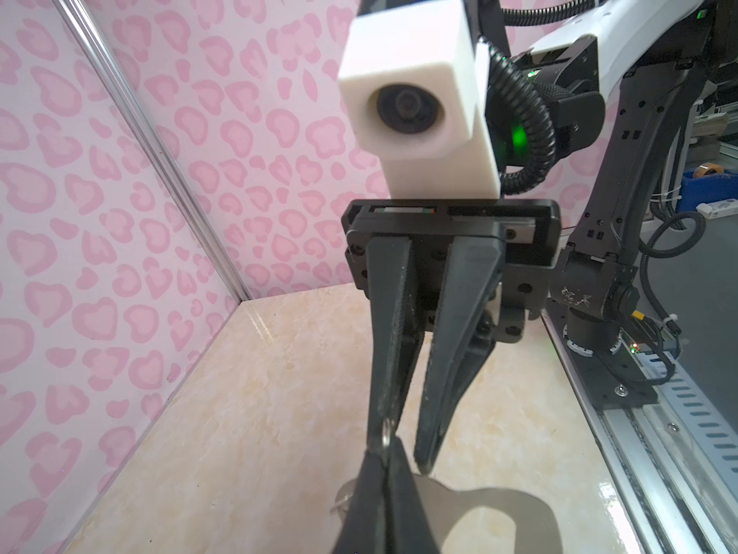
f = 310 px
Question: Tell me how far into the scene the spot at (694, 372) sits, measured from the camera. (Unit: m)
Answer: 0.368 m

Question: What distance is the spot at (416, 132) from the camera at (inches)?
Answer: 3.8 in

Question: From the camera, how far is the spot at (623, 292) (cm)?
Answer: 34.8 cm

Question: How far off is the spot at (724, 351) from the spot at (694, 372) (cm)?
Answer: 5.5 cm

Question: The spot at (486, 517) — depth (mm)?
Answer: 325 mm

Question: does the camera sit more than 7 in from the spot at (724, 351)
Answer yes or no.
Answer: yes

